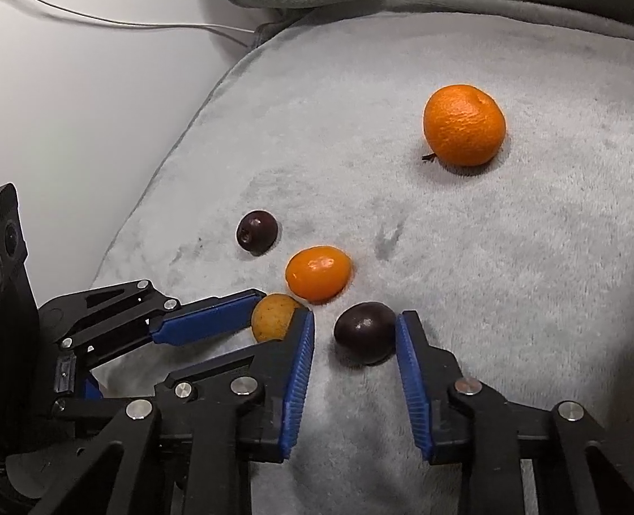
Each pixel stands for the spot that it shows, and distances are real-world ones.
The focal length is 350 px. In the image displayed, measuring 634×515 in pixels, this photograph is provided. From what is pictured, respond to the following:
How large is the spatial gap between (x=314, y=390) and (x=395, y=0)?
0.933ft

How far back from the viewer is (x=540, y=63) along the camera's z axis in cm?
13.8

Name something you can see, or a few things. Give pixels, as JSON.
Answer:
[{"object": "thin white cable", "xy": [64, 9]}]

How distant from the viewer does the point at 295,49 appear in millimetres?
284

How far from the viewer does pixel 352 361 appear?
0.14 metres

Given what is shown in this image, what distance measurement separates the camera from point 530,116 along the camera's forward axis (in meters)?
0.13

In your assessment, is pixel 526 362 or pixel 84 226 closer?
pixel 526 362

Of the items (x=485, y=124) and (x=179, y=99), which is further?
(x=179, y=99)

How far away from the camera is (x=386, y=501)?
0.336 feet

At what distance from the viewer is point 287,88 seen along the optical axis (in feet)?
0.84

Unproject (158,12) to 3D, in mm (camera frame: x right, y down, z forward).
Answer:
(-173, -246, 266)

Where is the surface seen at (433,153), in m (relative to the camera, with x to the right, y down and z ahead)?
(0.056, -0.050, 0.155)

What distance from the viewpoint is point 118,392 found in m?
0.22

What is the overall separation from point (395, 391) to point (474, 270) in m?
0.06

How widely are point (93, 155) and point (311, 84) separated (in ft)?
0.77

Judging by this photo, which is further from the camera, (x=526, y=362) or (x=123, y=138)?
(x=123, y=138)

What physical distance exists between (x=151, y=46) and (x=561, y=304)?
1.288 ft

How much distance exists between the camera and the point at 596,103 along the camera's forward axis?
11.3 centimetres
